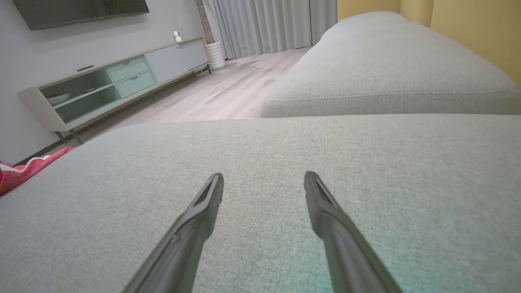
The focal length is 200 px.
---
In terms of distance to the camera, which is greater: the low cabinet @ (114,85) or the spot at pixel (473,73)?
The low cabinet @ (114,85), by depth.
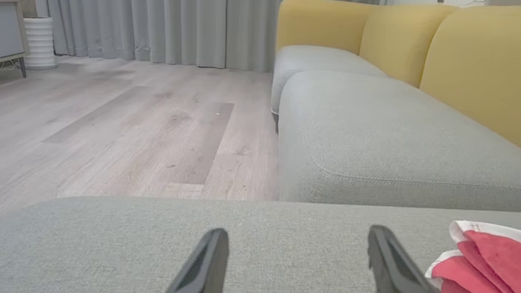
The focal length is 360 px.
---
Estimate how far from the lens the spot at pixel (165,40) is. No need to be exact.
I'd say 382 cm.
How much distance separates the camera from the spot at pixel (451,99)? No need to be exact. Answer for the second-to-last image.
Depth: 37 cm.
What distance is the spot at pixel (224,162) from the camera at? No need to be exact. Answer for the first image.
Somewhere near 23 cm.
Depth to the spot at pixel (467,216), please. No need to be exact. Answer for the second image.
Looks like 43 cm.
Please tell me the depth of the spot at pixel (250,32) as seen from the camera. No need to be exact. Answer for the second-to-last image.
I'd estimate 354 cm.
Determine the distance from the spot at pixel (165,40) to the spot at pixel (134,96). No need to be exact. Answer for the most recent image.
About 154 cm.
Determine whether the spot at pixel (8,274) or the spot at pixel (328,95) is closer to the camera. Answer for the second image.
The spot at pixel (8,274) is nearer the lens.
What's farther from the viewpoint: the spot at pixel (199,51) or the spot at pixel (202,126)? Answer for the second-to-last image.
The farther one is the spot at pixel (199,51).
